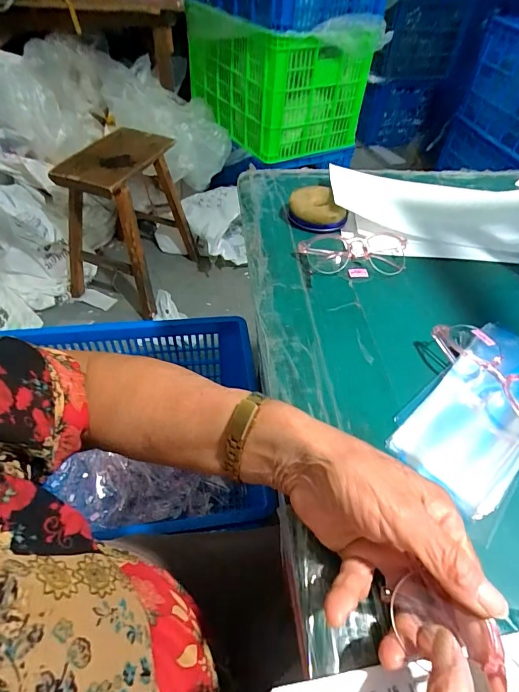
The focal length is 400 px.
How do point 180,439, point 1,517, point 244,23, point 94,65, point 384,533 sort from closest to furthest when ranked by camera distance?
point 384,533 → point 1,517 → point 180,439 → point 244,23 → point 94,65

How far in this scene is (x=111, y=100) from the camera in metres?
1.38

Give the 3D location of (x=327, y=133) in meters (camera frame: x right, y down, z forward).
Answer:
(0.265, -0.823, 1.536)

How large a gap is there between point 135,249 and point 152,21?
0.74 metres

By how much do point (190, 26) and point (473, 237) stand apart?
1.35 m

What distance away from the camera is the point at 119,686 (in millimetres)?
212

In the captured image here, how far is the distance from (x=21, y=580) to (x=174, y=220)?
1473 millimetres

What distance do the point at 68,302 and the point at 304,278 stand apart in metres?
1.22

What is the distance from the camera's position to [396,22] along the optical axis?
195.2cm

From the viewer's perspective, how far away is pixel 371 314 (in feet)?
1.31

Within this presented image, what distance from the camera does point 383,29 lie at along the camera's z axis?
52.15 inches

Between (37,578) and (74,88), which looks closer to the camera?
(37,578)

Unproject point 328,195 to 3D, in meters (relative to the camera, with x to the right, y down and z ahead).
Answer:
(0.085, -0.186, 0.491)

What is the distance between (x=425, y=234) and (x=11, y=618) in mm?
501

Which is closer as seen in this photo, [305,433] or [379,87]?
[305,433]

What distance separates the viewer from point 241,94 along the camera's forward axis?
54.40 inches

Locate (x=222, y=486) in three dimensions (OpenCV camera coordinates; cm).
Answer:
(-9.3, 35.2, 99.4)

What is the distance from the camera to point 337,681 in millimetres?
202

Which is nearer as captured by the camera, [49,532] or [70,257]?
[49,532]

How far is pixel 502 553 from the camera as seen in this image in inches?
10.34

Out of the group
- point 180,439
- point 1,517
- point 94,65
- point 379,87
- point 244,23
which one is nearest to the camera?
point 1,517

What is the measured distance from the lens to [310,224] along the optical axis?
0.48 metres

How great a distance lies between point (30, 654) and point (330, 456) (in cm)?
17.4
